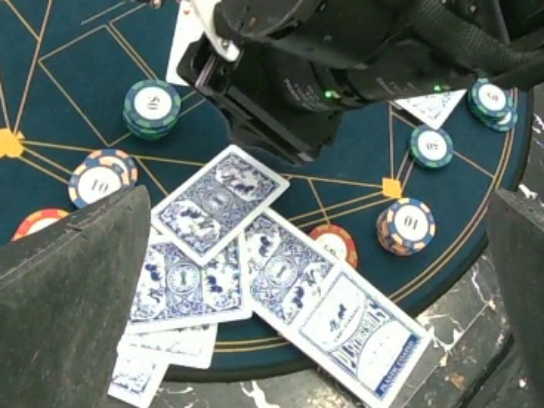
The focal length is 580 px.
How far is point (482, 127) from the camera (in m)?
0.531
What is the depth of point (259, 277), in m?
0.401
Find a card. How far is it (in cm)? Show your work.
Location: (219, 201)
Edges: (175, 241), (258, 162)
Apparent span = sqrt((258 - 175)^2 + (241 - 162)^2) = 115 px
Actual span ≈ 8.4 cm
Distance = focal length * actual span / apparent span = 580 * 8.4 / 115 = 42.4 cm
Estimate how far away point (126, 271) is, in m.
0.134
